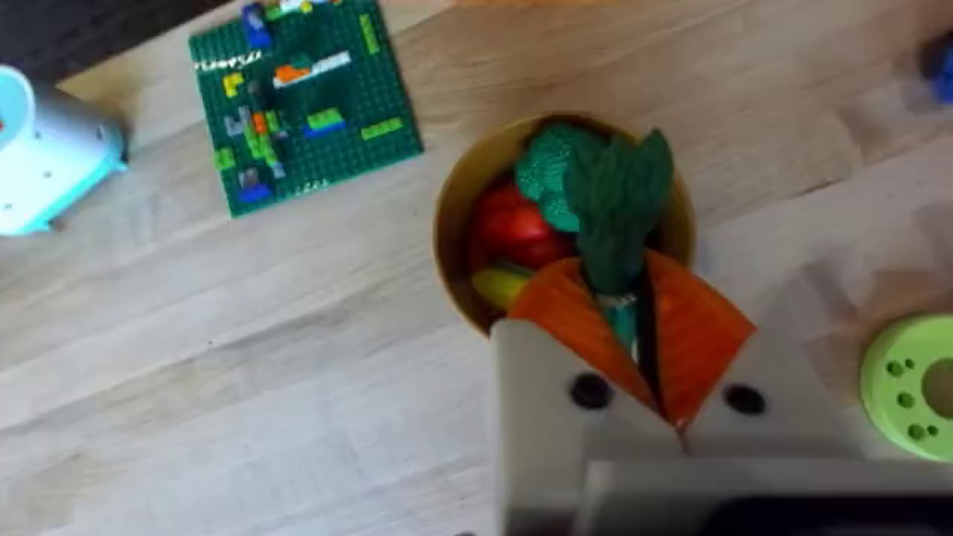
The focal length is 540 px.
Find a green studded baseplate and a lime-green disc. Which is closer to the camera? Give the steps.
Green studded baseplate: at (359, 88), depth ≈ 43.8 cm
Lime-green disc: at (912, 347), depth ≈ 33.5 cm
Compare the depths: 33.5 < 43.8
Closer to the camera: lime-green disc
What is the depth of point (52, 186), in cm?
42.1
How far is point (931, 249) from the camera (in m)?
0.36
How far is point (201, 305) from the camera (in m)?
0.43
